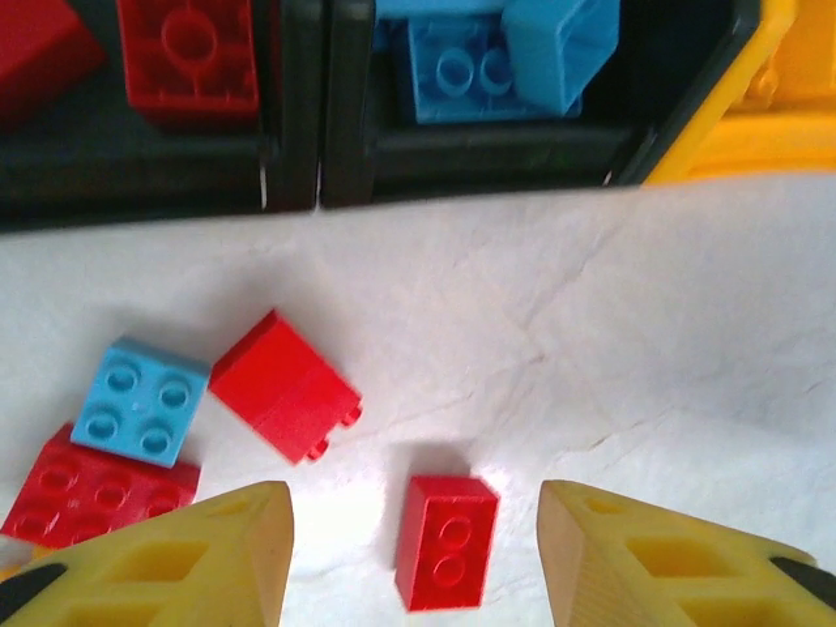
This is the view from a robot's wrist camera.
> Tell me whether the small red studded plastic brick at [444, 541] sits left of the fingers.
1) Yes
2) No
2
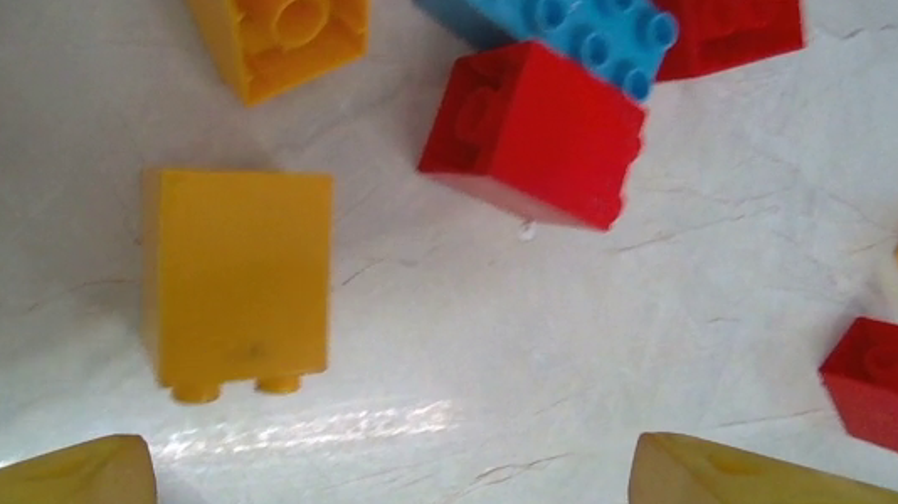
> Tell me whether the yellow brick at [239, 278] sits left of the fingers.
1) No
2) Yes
2
